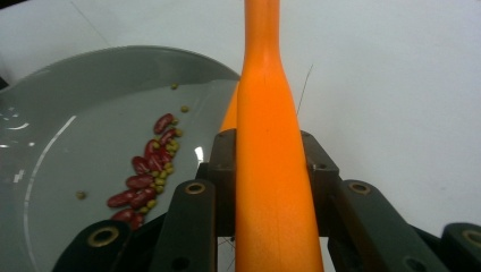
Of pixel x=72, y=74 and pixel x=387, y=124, pixel x=72, y=74 is higher.
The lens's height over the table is 13.7 centimetres.
